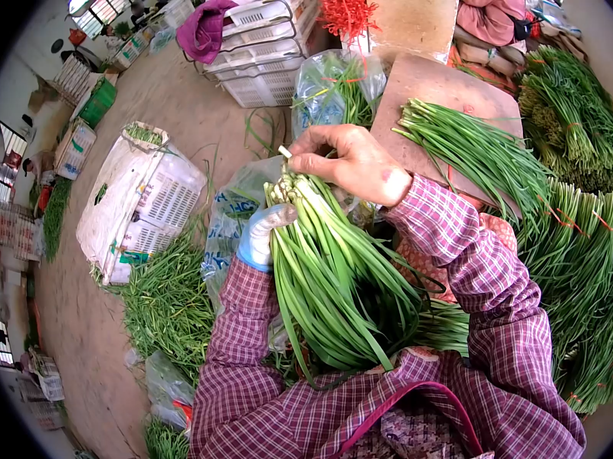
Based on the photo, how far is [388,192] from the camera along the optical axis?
7.74 inches

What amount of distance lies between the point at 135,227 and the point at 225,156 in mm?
528

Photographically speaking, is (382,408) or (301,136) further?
(301,136)

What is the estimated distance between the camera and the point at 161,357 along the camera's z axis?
0.712 m

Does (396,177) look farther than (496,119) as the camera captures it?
No

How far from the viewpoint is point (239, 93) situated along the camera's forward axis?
93.9 centimetres

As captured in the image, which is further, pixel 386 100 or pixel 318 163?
pixel 386 100

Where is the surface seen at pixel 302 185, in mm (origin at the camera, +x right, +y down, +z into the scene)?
(-4, -44, 234)

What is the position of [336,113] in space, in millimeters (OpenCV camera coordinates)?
(78, -313, 577)

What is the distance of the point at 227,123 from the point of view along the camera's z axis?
1096 millimetres

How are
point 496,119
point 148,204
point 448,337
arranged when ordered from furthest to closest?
point 148,204 → point 496,119 → point 448,337

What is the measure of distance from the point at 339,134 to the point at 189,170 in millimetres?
837

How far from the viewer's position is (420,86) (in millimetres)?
479

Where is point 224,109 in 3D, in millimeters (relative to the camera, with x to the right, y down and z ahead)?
(-463, -658, 1121)

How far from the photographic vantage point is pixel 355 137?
20.5 cm

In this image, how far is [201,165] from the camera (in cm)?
106.2

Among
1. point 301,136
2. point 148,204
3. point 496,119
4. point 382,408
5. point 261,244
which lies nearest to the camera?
point 382,408

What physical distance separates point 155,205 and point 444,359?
983 mm

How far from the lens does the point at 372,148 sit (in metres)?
0.202

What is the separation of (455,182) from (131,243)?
1.062m

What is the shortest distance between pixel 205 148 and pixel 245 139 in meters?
0.259

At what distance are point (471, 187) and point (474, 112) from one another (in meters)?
0.229

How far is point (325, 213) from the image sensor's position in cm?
25.1
